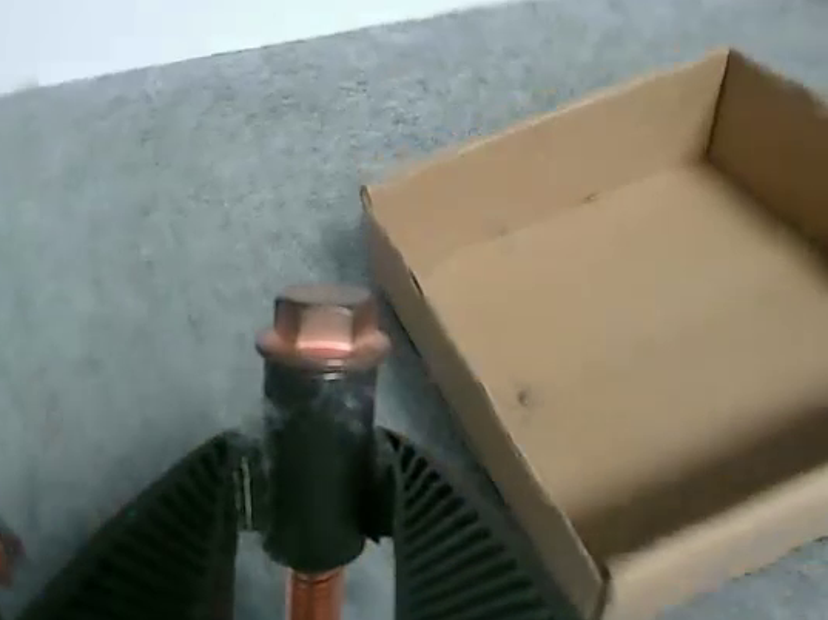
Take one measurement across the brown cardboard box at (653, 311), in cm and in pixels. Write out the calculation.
Physical size ≈ 15.6 cm
Edges: (564, 108), (765, 564)
Size in pixels = sqrt((765 - 564)^2 + (564 - 108)^2) = 498 px
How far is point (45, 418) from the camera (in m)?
0.272
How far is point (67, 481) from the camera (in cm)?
25.1
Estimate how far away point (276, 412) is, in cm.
11.3
